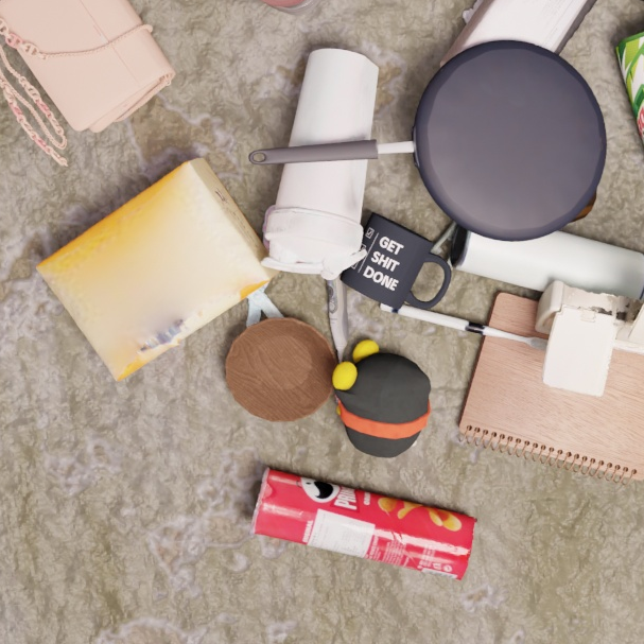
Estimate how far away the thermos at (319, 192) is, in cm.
96.7
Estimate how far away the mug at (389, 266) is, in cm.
100.3
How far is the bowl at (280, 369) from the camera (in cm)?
102.7
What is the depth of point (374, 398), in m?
0.964
